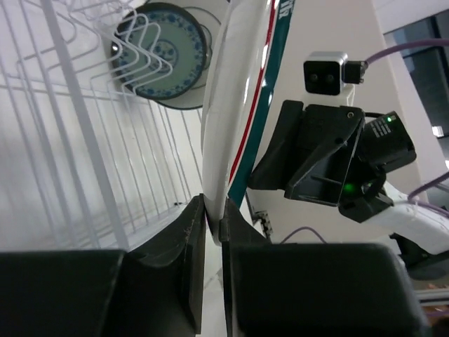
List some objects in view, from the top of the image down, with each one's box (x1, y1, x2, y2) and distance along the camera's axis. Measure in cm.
- white wire dish rack: [0, 0, 201, 250], 34.0 cm
- blue patterned plate: [111, 3, 207, 100], 42.6 cm

